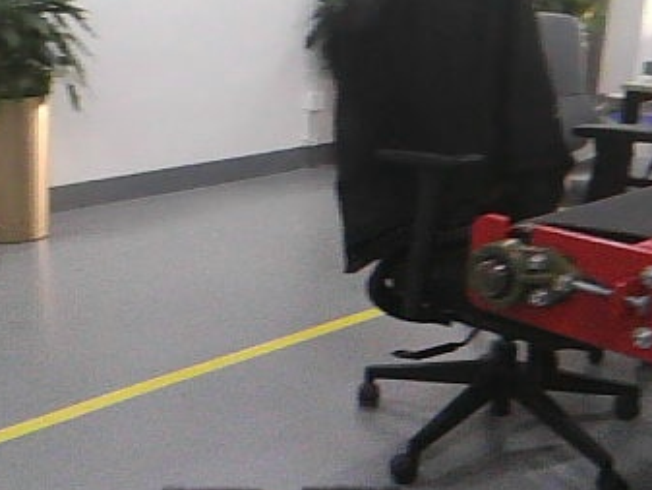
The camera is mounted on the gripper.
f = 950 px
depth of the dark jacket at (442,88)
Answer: About 1.69 metres
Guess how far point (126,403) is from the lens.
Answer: About 2.27 metres
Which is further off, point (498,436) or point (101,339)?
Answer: Point (101,339)
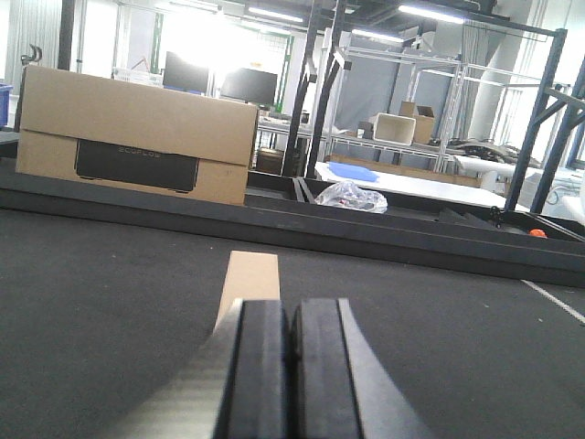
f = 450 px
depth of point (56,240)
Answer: About 0.82 metres
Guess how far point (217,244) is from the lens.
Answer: About 0.94 metres
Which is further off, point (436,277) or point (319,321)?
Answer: Point (436,277)
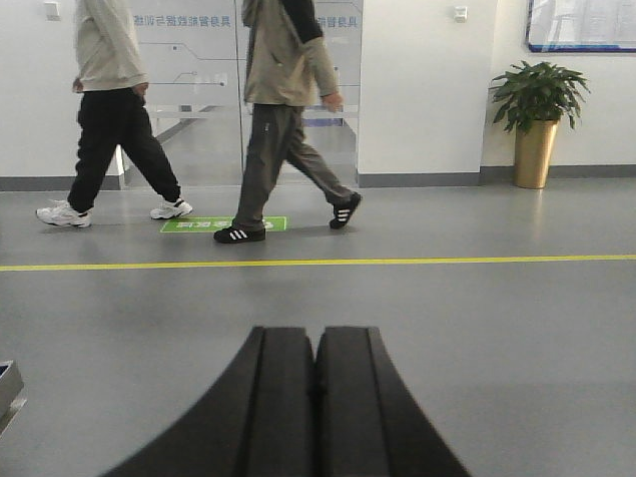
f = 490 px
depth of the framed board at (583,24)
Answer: About 3.70 metres
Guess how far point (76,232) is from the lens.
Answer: About 2.89 metres
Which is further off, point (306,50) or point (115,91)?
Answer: Point (115,91)
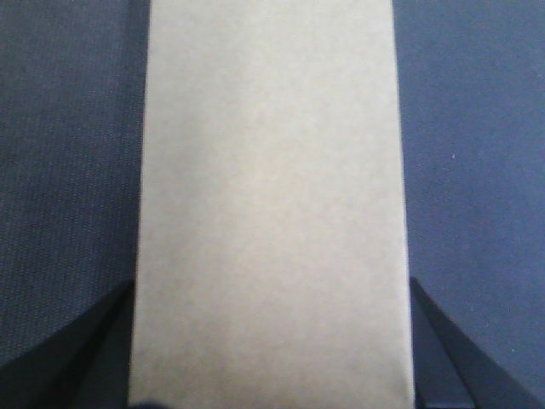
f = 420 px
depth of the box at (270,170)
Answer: About 0.09 metres
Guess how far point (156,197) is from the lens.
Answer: About 0.09 metres
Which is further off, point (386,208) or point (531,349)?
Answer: Point (531,349)
